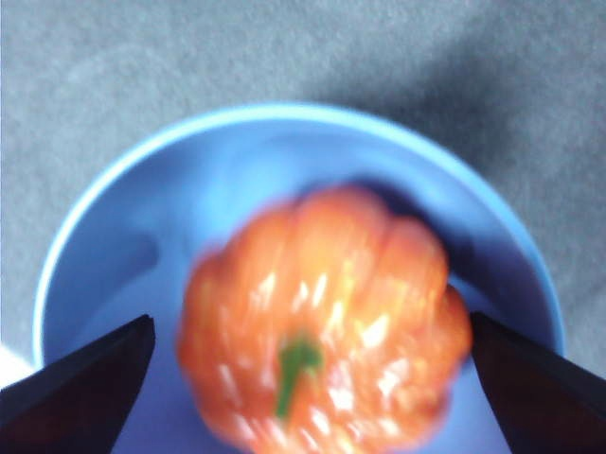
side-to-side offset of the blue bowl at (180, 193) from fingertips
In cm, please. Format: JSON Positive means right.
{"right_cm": -4.1}
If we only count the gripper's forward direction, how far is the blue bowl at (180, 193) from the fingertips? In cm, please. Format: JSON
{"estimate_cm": 2.1}
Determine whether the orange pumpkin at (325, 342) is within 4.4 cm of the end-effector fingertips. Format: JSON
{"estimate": true}
